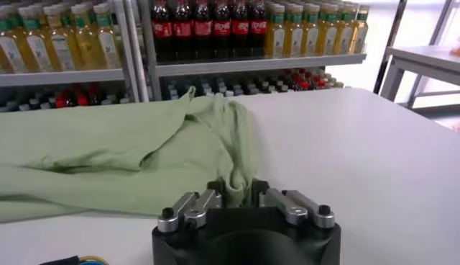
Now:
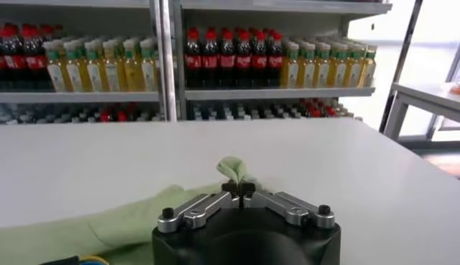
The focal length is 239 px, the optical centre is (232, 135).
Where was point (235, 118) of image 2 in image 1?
[216, 95]
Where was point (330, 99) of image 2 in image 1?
[317, 69]
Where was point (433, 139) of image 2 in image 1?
[414, 106]
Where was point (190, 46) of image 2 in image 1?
[157, 11]
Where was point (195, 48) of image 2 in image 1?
[164, 13]
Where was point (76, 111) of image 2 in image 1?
[25, 97]
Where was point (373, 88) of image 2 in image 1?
[364, 55]
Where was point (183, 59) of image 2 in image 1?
[151, 28]
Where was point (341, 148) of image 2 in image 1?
[361, 129]
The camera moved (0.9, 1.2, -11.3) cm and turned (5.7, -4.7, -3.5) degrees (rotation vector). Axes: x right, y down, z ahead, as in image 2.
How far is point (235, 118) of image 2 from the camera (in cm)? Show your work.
Match in image 1: (216, 95)
Lens distortion: small
Without the rotation = (216, 95) rotated by (-5.7, 4.7, 3.5) degrees = (237, 119)
Disparity in x = 237 - 235 = 2 px, too small to triangulate
Depth by eye ≈ 117.0 cm
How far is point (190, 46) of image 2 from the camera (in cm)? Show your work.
Match in image 1: (157, 11)
Lens distortion: small
Without the rotation = (157, 11) rotated by (-5.7, 4.7, 3.5) degrees = (187, 38)
Disparity in y = 38 - 46 = -8 px, too small to triangulate
Depth by eye ≈ 96.8 cm
